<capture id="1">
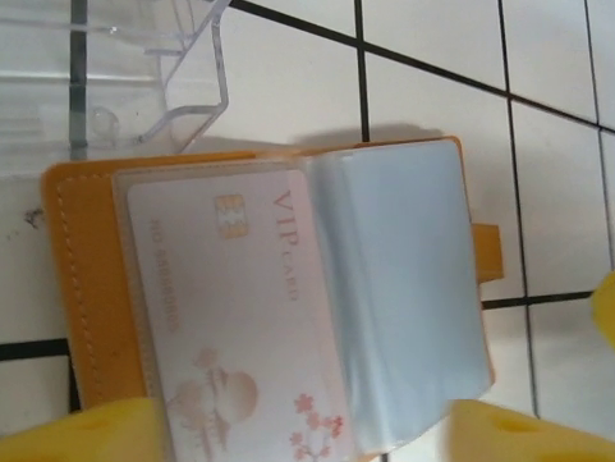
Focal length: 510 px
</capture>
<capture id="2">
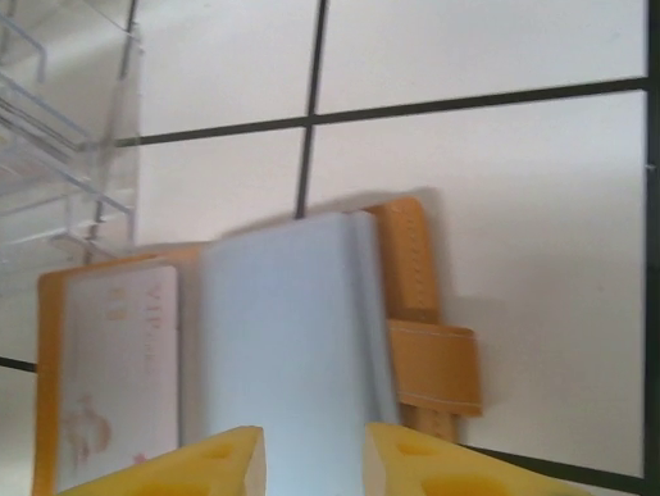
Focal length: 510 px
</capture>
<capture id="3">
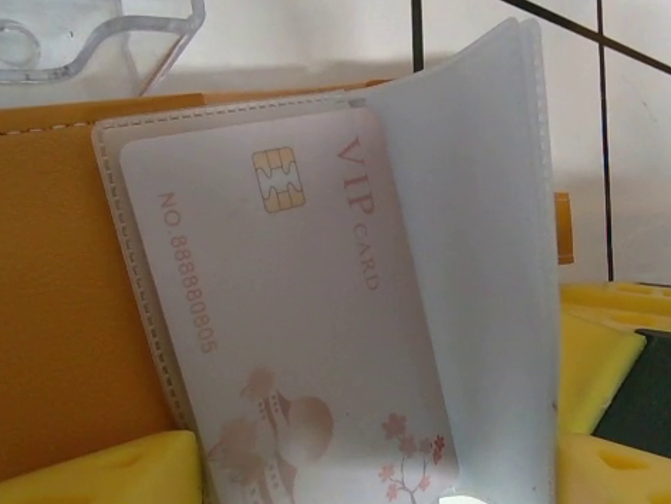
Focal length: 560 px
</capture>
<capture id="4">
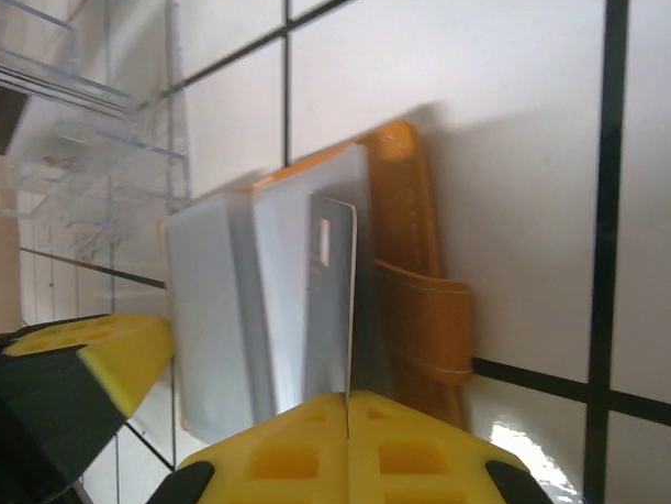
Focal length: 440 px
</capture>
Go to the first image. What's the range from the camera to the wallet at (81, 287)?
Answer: 10.7cm from the camera.
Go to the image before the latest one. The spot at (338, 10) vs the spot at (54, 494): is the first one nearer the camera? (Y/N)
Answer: N
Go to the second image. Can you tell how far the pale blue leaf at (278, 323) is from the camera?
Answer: Maybe 14.9cm.
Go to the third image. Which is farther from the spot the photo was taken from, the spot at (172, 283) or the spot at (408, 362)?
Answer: the spot at (408, 362)
